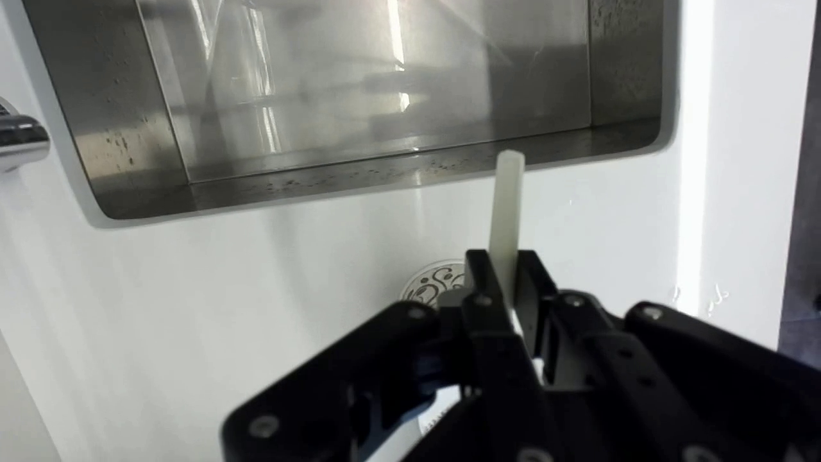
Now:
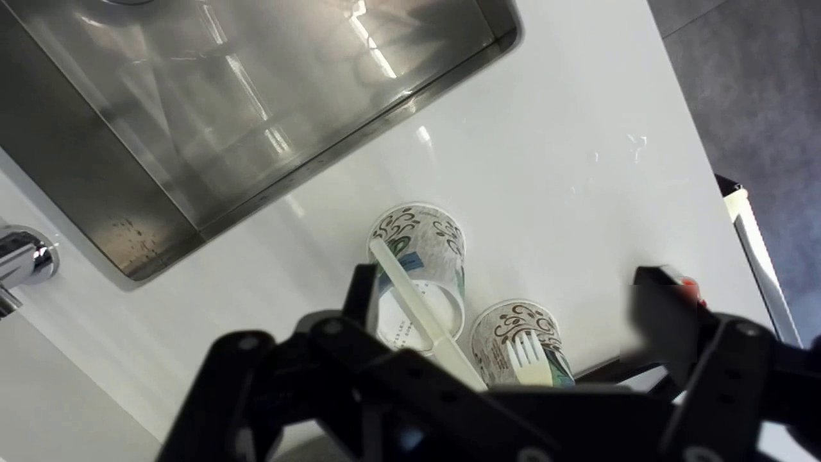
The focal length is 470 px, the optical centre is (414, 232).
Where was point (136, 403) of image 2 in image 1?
[35, 357]
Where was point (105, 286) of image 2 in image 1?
[69, 208]
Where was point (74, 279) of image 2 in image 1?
[34, 184]
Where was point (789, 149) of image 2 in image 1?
hidden
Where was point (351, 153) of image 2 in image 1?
[435, 182]
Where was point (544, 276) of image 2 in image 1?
hidden
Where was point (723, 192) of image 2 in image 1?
hidden
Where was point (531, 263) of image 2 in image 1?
hidden
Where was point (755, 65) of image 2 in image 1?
hidden
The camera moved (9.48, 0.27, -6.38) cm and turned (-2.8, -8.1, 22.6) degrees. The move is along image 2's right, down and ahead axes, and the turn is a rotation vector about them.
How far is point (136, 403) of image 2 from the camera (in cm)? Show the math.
Match in image 1: (35, 357)
Lens distortion: small
With the camera's turn undone = (35, 357) rotated by (2.8, 8.1, -22.6) degrees = (200, 433)
Parallax in x = 200 - 136 = 64 px
Pixels from centre = 200 - 414 = -214 px
Depth = (focal length * move right - pixels from centre * move ahead) / parallax = (470 * 9.48 - (-214) * (-6.38)) / 64 = (4455.6 - 1365.32) / 64 = 3090.28 / 64 = 48.3 cm
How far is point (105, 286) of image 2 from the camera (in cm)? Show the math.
Match in image 1: (69, 208)
Lens distortion: small
With the camera's turn undone = (69, 208) rotated by (2.8, 8.1, -22.6) degrees = (173, 299)
Parallax in x = 173 - 105 = 68 px
Pixels from centre = 173 - 414 = -241 px
Depth = (focal length * move right - pixels from centre * move ahead) / parallax = (470 * 9.48 - (-241) * (-6.38)) / 68 = (4455.6 - 1537.58) / 68 = 2918.02 / 68 = 42.9 cm
